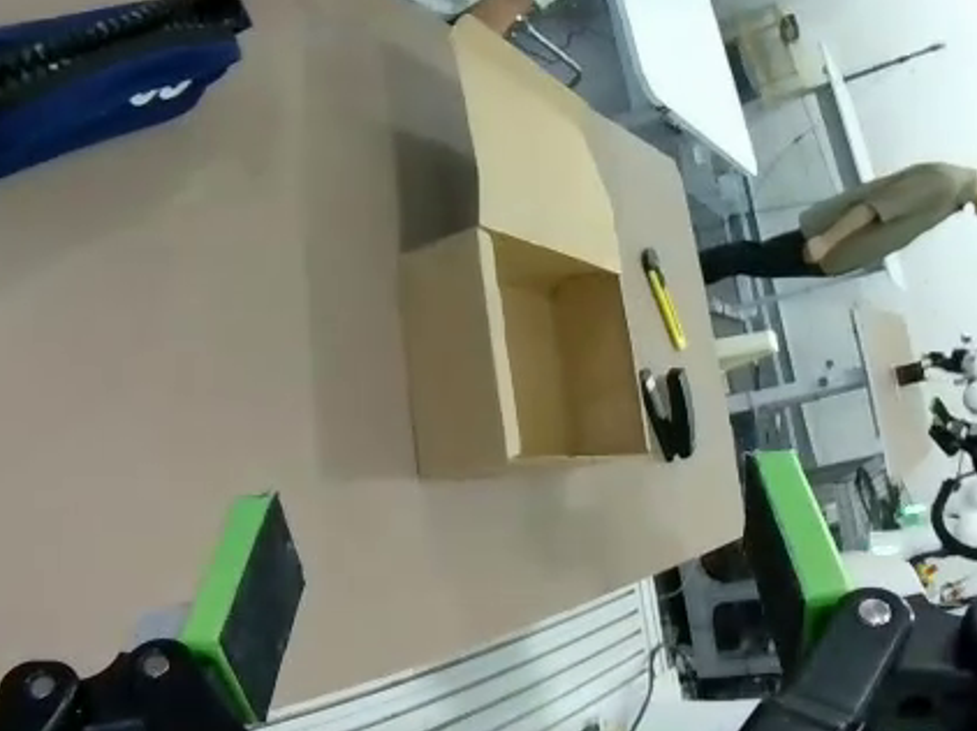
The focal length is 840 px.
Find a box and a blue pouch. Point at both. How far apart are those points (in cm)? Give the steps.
Box: pixel (485, 276), depth ≈ 63.0 cm
Blue pouch: pixel (5, 100), depth ≈ 33.9 cm
Gap across the image ≈ 23.5 cm
Depth gap = 63.0 - 33.9 = 29.1 cm
Total distance = sqrt(gap across the image^2 + depth gap^2) = sqrt(23.5^2 + 29.1^2) = 37.4 cm
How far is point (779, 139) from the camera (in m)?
4.165
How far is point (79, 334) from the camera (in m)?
0.428
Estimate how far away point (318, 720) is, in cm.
62.3
